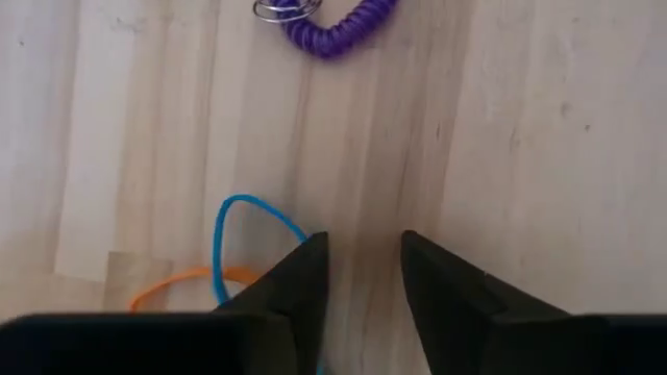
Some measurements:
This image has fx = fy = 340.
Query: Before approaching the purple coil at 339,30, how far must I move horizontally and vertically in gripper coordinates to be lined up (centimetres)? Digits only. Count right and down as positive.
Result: [-0.9, -6.6]
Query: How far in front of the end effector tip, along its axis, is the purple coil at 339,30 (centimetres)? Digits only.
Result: 1.3
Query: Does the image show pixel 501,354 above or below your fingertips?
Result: below
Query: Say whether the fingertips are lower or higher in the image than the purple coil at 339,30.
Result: lower
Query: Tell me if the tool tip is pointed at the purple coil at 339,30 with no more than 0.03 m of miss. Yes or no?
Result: no
